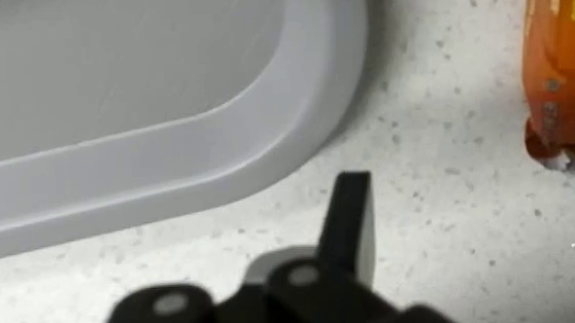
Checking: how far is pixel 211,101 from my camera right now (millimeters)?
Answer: I'd say 206 millimeters.
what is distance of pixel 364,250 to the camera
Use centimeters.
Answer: 13 centimeters, roughly.
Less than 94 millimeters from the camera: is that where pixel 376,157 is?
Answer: No.
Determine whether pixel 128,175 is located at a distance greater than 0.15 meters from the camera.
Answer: Yes.
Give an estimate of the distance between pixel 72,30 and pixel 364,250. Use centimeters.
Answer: They're about 10 centimeters apart.
